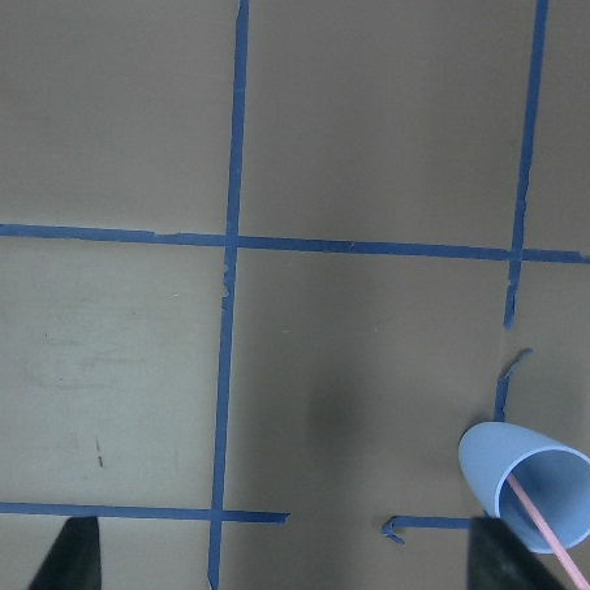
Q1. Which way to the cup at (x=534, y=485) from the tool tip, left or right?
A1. right

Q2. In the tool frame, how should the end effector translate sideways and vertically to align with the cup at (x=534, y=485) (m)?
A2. right: 0.237 meters and down: 0.118 meters

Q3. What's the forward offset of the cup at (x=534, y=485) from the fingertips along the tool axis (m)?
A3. 0.326 meters

